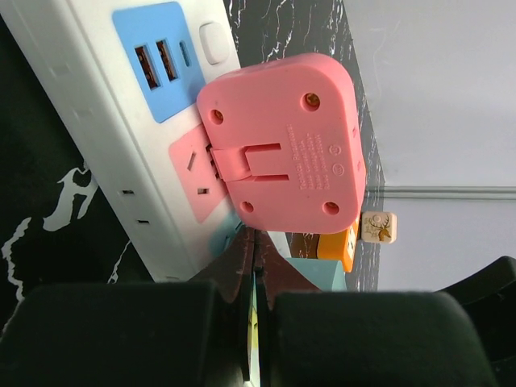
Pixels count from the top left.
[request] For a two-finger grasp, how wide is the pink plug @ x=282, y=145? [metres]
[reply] 0.057 metres
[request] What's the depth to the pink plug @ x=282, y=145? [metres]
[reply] 0.111 metres
